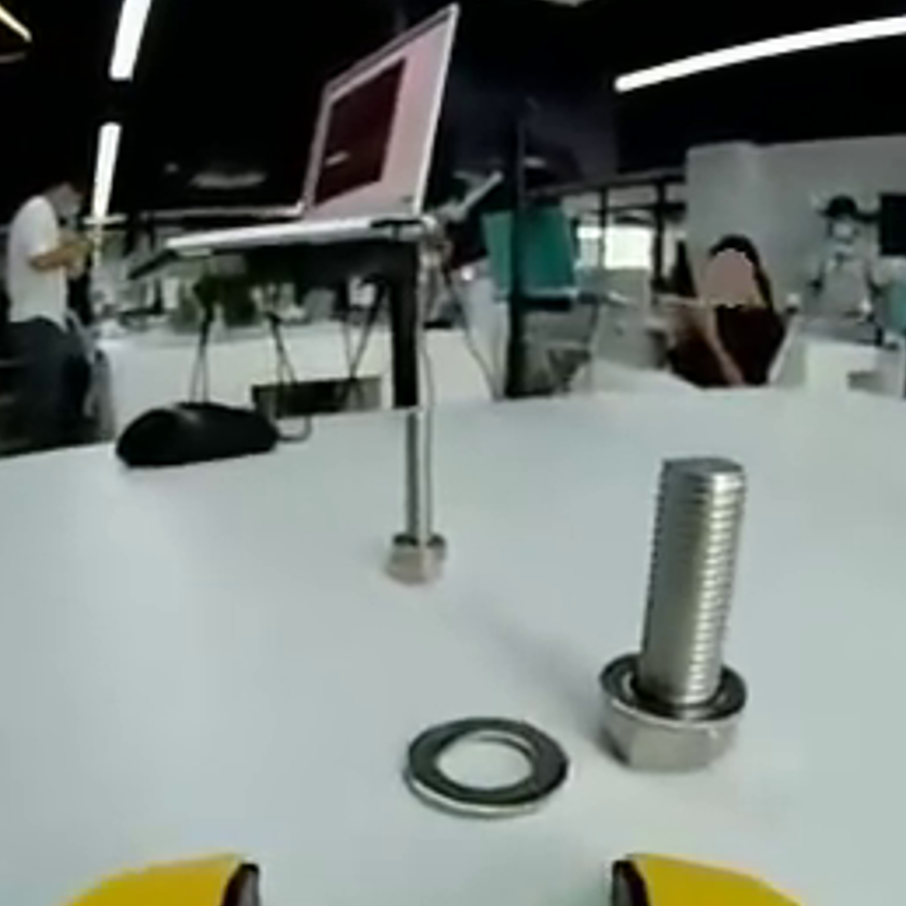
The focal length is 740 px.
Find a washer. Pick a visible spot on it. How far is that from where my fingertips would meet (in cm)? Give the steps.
Where the fingertips would meet: at (469, 840), depth ≈ 12.8 cm
Washer: at (466, 799), depth ≈ 13.8 cm
Forward = object depth − fingertip depth = 13.8 − 12.8 = 1.0 cm
Right of the fingertips ≈ 0.0 cm
Down from the fingertips ≈ -0.4 cm
Total distance = √(forward² + right² + down²) = √(1.0² + 0.0² + (-0.4)²) = 1.1 cm
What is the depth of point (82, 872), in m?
0.116
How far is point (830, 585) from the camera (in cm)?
24.1
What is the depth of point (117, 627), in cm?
22.2
